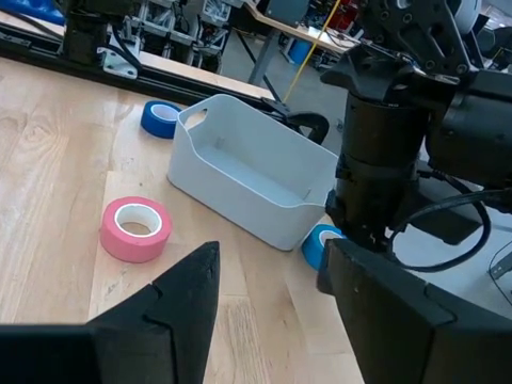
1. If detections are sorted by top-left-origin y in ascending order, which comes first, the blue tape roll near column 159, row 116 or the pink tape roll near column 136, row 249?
The blue tape roll
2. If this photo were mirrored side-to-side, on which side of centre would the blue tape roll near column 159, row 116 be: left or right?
Right
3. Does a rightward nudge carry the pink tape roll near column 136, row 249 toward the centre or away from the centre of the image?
Toward the centre
